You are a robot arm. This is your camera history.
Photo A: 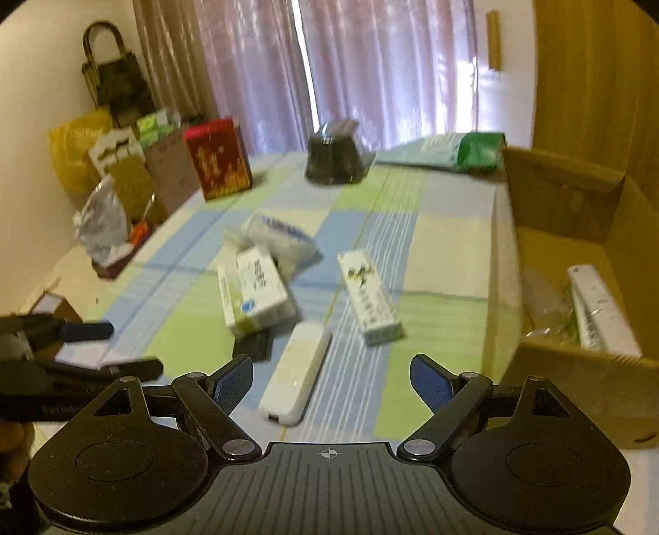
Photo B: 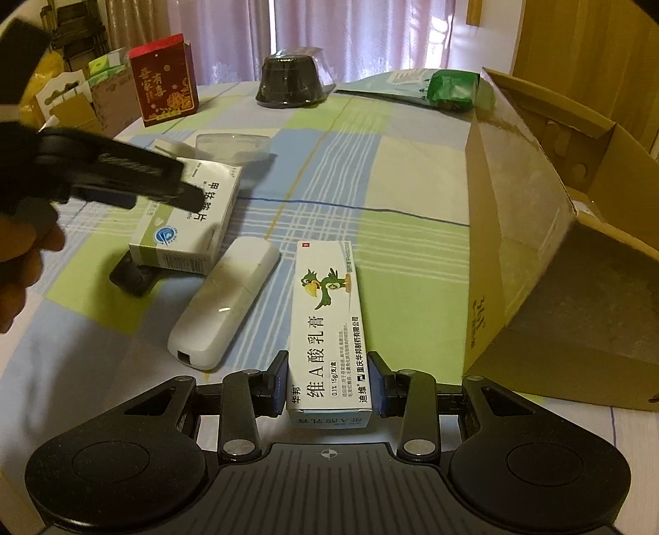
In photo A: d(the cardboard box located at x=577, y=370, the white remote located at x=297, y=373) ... 22.7 centimeters.
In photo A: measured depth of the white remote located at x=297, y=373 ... 27.6 centimeters.
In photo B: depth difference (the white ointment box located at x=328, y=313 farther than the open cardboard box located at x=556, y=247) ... 6.3 centimeters.
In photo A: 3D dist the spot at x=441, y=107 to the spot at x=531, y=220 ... 113.4 centimeters.
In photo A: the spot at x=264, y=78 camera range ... 131.4 centimeters.
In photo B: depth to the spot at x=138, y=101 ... 41.0 centimeters.
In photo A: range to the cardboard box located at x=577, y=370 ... 12.7 centimeters.
